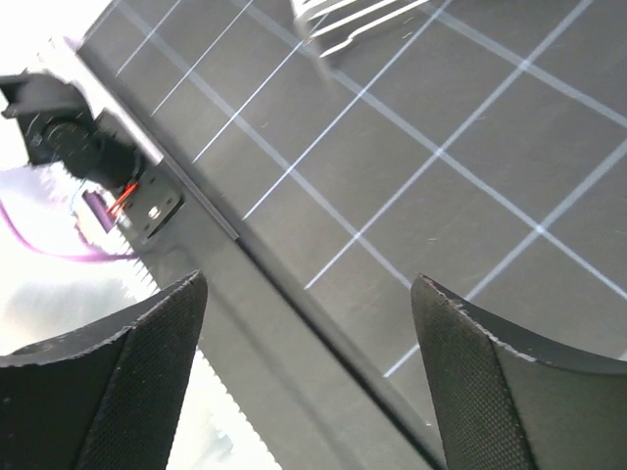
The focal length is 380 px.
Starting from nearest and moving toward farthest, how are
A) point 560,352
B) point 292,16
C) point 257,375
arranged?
point 560,352 → point 257,375 → point 292,16

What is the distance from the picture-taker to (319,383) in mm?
347

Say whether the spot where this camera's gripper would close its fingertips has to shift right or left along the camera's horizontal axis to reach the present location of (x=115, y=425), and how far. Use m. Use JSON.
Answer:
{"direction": "left", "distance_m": 0.040}

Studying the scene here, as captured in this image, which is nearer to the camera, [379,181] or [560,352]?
[560,352]

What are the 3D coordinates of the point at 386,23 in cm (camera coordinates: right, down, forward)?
(7.5, -22.2, 40.1)

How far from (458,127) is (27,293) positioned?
0.559 metres

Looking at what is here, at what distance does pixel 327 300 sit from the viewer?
14.28 inches

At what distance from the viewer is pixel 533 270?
30.9 centimetres

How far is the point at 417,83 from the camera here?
375 millimetres

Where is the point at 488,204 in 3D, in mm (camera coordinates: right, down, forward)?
(150, -26, 330)

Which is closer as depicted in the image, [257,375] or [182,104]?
[257,375]

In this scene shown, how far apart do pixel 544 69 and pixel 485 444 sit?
358 millimetres

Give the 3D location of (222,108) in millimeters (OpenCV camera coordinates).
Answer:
(-109, -150, 453)

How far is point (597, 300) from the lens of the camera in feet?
0.951

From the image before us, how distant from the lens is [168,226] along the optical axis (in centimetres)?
44.1

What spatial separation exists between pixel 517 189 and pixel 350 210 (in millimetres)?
148

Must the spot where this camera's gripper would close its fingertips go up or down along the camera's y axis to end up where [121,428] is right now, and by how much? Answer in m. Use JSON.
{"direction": "down", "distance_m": 0.025}

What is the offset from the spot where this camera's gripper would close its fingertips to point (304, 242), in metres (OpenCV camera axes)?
(-0.008, -0.010, 0.234)

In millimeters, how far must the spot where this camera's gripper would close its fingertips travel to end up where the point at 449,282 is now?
216

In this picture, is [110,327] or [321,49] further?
[321,49]

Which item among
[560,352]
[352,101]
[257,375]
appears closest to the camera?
[560,352]

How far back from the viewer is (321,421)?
0.339m

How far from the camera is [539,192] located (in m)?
0.318

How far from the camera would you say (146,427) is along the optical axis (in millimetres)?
96

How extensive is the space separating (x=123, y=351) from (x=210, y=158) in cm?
38.7

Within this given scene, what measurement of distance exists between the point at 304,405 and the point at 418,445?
103mm

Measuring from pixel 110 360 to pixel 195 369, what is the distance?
1.123ft
